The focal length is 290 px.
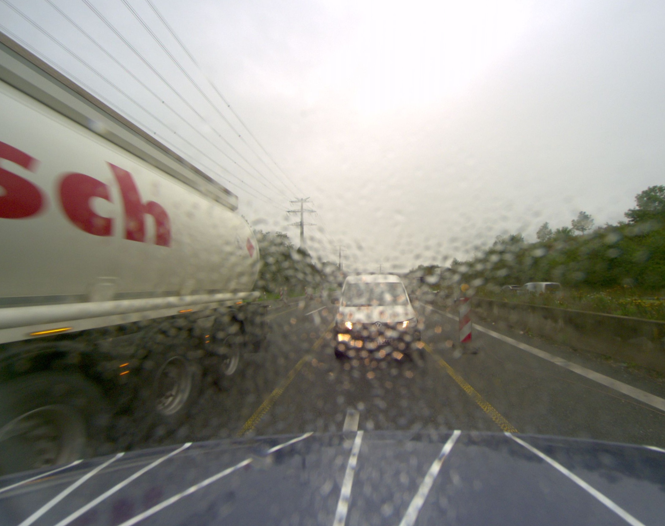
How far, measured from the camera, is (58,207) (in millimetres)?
2346

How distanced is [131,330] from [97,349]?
1.15 ft

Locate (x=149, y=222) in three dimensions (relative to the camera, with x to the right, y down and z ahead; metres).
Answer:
(-1.86, -0.39, 3.24)

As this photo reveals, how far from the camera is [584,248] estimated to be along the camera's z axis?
47439 millimetres

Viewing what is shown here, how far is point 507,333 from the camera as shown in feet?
27.2

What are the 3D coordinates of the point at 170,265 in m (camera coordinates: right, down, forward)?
(-1.78, 0.05, 3.42)

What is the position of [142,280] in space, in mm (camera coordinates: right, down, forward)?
(-1851, 188, 3043)

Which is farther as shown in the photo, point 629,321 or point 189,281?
point 629,321

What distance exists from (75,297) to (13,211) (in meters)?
0.70

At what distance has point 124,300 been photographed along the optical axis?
290 centimetres

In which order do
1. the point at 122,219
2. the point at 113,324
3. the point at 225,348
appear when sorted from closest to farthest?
the point at 113,324 < the point at 122,219 < the point at 225,348

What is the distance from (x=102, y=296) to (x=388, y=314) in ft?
15.5

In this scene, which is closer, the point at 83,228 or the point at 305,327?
the point at 83,228

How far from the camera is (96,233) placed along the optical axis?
2554 mm

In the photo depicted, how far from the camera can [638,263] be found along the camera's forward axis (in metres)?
37.9

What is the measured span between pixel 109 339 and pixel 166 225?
1364mm

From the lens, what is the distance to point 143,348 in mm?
2872

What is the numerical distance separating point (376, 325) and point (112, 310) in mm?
3938

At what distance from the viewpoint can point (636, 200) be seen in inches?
2029

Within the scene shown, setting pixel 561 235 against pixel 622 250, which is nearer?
pixel 622 250

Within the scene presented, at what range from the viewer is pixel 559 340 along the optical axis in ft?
19.7

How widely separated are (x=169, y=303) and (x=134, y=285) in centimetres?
67

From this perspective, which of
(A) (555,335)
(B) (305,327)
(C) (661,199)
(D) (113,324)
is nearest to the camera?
(D) (113,324)
